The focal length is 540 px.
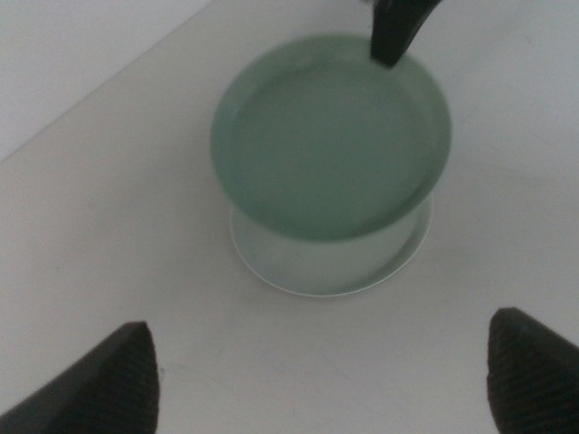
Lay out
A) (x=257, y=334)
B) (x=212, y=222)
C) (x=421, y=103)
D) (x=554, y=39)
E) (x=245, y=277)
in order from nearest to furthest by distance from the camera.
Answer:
(x=421, y=103) < (x=257, y=334) < (x=245, y=277) < (x=212, y=222) < (x=554, y=39)

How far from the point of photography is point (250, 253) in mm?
517

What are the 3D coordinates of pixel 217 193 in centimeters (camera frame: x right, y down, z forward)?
(-7.5, -2.5, 57.4)

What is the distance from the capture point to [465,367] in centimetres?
42.0

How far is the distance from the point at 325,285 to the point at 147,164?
0.863 feet

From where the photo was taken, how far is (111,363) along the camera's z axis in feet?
0.319

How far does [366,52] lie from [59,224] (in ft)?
1.205

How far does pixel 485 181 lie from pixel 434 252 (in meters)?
0.094

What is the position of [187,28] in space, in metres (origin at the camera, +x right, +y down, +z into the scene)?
(-0.139, -0.259, 0.760)

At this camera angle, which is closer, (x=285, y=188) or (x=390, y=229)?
(x=285, y=188)

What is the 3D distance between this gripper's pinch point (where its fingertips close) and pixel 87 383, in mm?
51

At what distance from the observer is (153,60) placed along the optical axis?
73.4 centimetres

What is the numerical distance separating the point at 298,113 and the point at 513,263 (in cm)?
22.3

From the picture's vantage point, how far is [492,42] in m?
0.625

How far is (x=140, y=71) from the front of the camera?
725mm

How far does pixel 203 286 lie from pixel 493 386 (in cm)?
41.6

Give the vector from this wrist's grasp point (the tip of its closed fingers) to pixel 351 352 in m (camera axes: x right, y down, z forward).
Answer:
(0.042, 0.082, 0.327)

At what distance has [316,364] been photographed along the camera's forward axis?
0.445m

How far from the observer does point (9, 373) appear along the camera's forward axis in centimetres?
49.6

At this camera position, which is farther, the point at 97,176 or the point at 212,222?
the point at 97,176

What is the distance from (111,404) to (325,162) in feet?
1.176

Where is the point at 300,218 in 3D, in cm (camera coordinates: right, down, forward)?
(0.9, 0.1, 43.1)

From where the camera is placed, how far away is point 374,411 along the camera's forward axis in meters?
0.415

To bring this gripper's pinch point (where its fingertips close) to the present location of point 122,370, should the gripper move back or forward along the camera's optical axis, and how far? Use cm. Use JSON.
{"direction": "back", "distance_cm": 1.9}

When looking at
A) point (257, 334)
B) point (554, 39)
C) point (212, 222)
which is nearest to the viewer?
point (257, 334)

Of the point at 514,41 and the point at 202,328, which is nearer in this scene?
the point at 202,328

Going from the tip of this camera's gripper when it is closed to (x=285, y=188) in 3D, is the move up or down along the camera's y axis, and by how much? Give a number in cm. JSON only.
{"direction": "up", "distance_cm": 5.2}
